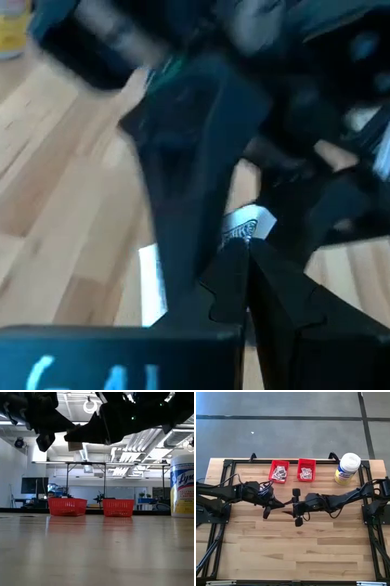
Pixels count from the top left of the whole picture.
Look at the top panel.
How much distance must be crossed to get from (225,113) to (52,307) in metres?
0.214

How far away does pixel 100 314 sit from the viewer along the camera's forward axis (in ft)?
0.880

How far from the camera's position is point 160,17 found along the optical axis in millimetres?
119

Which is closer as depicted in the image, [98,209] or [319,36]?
[319,36]

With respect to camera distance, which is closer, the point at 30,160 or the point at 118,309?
the point at 118,309

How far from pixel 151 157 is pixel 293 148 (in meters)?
0.068

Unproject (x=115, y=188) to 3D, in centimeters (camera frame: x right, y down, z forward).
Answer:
(-8.2, -0.6, 37.2)

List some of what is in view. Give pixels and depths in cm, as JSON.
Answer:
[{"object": "packet", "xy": [239, 227], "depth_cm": 13.6}]

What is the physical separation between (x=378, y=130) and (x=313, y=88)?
0.559 metres

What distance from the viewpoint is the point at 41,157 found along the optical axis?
36.5 cm

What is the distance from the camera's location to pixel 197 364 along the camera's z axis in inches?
1.39

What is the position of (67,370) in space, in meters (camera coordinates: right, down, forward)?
(-0.013, 0.018, 0.036)

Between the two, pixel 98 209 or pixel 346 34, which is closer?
pixel 346 34

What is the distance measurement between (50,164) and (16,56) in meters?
0.186

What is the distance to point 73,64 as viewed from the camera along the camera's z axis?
13.2 centimetres

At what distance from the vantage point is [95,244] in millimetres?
316

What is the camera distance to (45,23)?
0.127 m

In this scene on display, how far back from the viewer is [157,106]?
0.126 m
